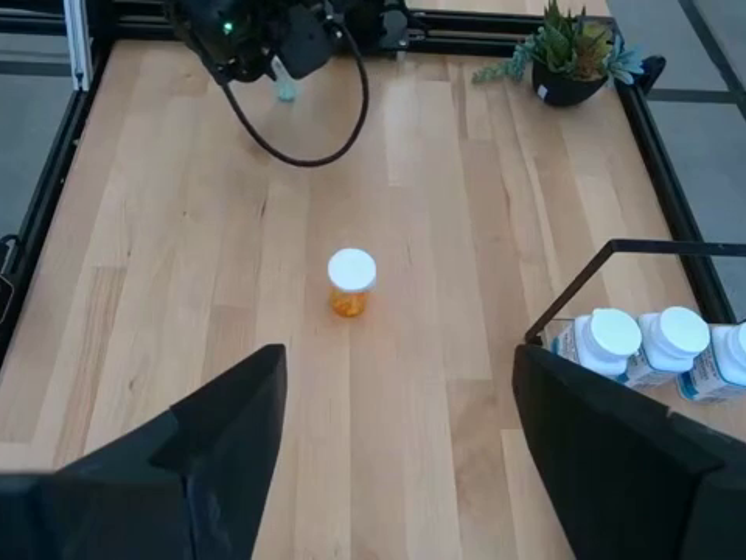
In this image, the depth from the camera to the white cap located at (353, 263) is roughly 47.5 cm.
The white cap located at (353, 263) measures 4.4 cm across.
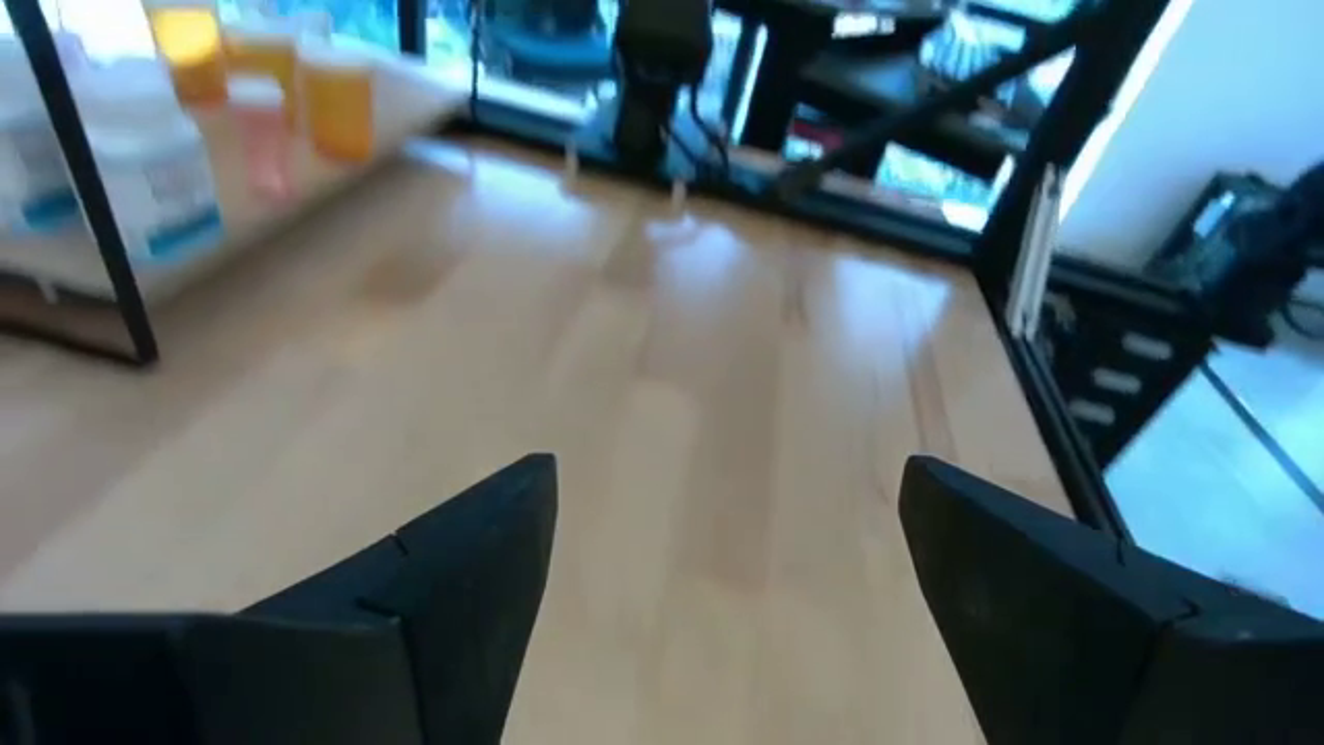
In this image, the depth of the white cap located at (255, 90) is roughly 37.1 cm.
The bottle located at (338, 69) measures 4.2 cm across.
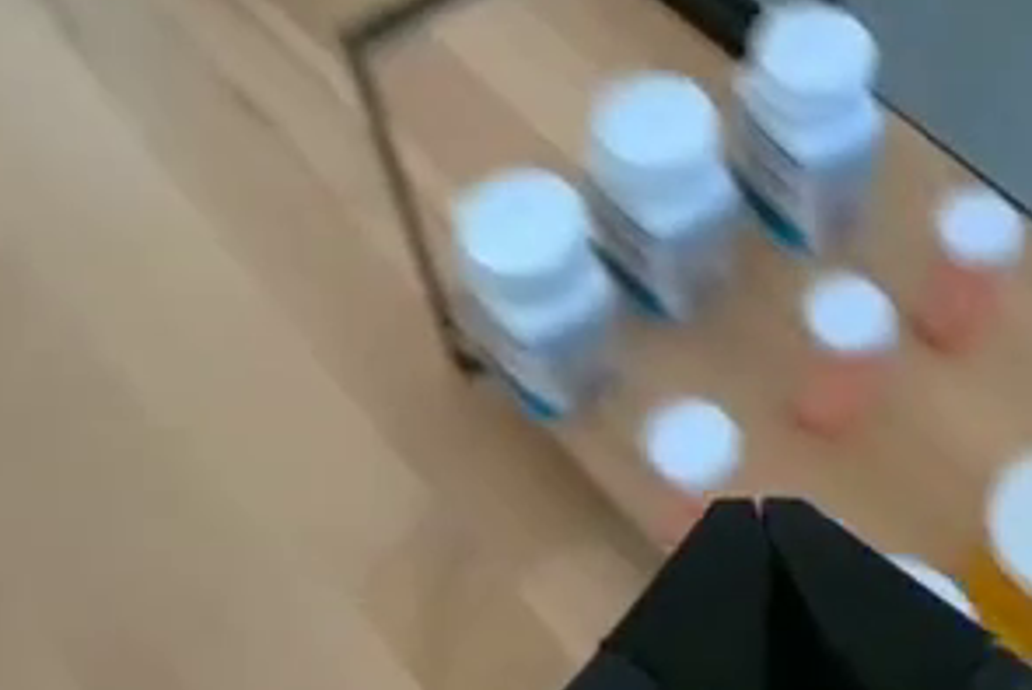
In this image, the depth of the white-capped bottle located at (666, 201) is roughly 36.3 cm.
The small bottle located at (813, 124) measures 4.6 cm across.
